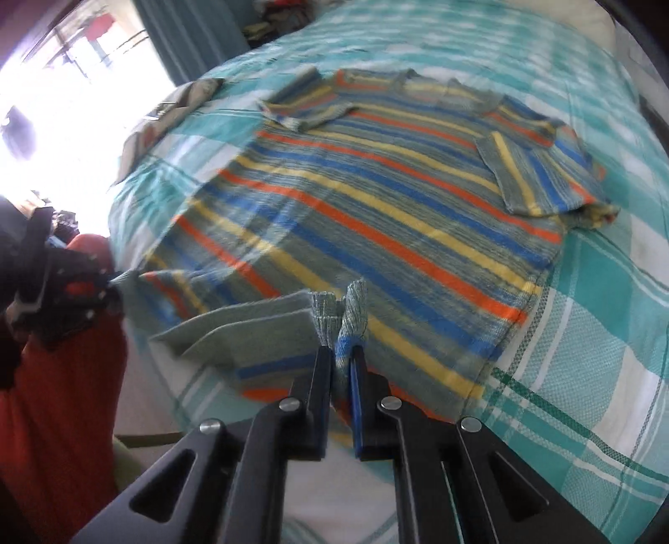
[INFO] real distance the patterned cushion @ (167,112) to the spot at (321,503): 0.86 m.
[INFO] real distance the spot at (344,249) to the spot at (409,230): 0.05 m.
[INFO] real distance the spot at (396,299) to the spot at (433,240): 0.05 m.
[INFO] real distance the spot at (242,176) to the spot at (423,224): 0.21 m.
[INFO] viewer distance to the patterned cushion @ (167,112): 0.47 m.
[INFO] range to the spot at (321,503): 0.12 m.
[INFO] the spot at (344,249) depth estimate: 0.18 m.
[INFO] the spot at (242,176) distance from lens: 0.27 m.
